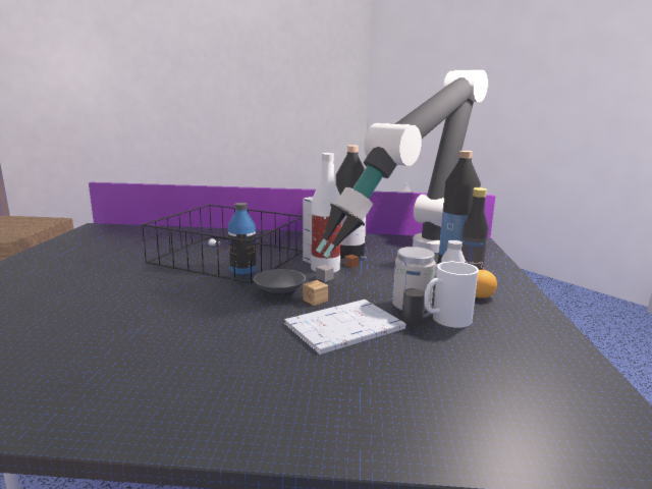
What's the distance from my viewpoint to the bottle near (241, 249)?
116.7 cm from the camera.
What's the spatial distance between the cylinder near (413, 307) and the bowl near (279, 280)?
Around 35.8 cm, point to point.
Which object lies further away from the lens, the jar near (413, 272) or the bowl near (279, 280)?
Farther: the bowl
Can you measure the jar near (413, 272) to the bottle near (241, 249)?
roughly 44.7 cm
